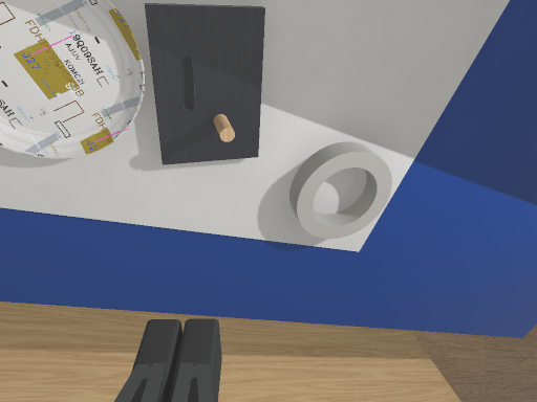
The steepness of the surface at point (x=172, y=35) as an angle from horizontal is 0 deg.
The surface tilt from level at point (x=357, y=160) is 0 deg.
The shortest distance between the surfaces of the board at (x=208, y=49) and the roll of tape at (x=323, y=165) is 5.4 cm.
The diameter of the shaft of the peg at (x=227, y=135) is 1.2 cm.
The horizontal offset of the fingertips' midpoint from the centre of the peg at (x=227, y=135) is 6.2 cm.
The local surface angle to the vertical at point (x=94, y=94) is 90 deg.
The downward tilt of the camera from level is 52 deg.
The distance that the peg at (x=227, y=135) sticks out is 3.2 cm.
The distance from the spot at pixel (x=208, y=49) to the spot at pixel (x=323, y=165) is 15.5 cm.
